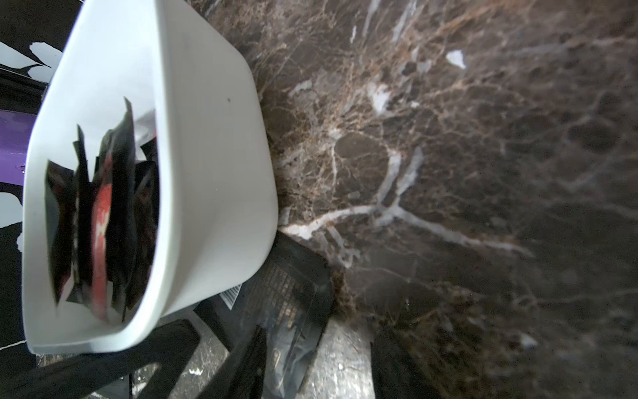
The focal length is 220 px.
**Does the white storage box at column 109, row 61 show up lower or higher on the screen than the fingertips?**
higher

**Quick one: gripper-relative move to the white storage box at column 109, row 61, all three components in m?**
0.135 left, 0.100 up, 0.104 forward

